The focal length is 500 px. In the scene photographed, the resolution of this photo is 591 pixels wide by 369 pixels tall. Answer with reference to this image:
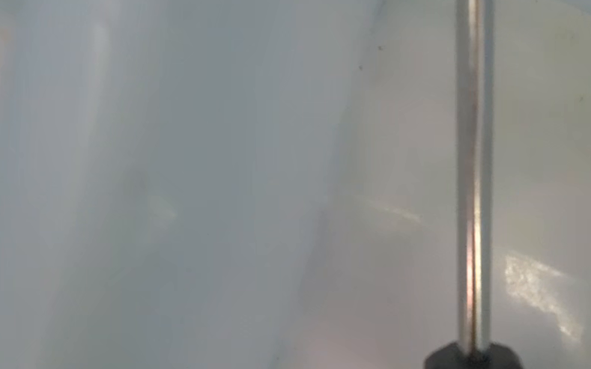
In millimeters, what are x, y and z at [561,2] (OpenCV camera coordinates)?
(61, -40, 111)

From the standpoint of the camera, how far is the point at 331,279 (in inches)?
5.10

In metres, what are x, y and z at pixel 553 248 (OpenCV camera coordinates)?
(0.064, 0.014, 0.114)

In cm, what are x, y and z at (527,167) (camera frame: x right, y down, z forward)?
(5.6, -0.5, 11.6)

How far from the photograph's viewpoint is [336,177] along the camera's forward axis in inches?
5.02

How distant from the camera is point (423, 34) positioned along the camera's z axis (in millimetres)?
122

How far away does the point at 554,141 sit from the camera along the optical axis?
114 mm

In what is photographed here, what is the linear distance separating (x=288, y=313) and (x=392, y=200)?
0.124ft

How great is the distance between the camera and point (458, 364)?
0.070 metres

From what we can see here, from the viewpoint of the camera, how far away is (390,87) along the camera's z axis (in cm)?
12.4

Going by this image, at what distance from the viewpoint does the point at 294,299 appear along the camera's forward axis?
0.427ft

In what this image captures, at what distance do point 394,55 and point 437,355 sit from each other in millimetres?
73

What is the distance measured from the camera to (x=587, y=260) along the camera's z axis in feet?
0.367

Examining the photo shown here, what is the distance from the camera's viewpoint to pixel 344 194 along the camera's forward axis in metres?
0.128
